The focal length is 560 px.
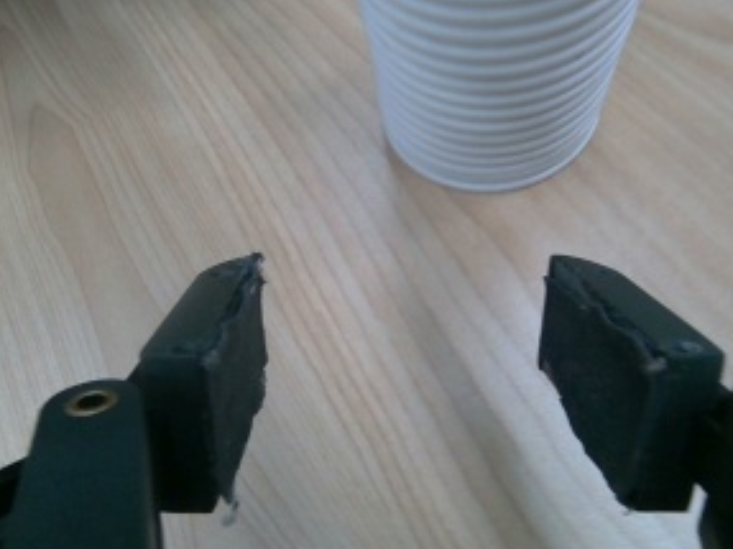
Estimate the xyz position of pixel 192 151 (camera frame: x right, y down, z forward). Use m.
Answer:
(-0.065, -0.046, 0.205)

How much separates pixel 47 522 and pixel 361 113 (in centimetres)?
17.1

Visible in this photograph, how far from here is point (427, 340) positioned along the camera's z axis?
0.537ft

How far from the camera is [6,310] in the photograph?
7.58 inches

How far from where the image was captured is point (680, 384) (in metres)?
0.069

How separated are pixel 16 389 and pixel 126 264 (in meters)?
0.053

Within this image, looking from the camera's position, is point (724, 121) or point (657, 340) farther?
point (724, 121)

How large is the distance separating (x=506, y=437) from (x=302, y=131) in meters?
0.124

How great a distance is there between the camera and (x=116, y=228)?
198 mm

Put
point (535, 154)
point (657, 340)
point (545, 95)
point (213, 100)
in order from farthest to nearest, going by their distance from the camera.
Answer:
point (213, 100), point (535, 154), point (545, 95), point (657, 340)

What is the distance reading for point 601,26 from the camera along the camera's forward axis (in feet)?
0.406

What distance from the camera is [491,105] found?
0.140m

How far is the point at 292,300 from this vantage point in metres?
0.176

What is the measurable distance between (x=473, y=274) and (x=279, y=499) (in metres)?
0.085

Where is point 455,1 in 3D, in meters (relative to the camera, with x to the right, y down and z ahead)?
(0.018, -0.056, 0.112)

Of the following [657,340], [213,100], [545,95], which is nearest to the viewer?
[657,340]

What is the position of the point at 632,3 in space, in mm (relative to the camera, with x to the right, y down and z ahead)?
(61, -63, 128)

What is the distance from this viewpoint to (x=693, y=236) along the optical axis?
0.163m

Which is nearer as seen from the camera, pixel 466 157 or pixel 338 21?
pixel 466 157

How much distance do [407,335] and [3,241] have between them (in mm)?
156

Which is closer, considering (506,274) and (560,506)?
(560,506)

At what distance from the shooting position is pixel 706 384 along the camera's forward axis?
6.9 cm

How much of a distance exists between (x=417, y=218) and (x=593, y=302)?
3.96 inches
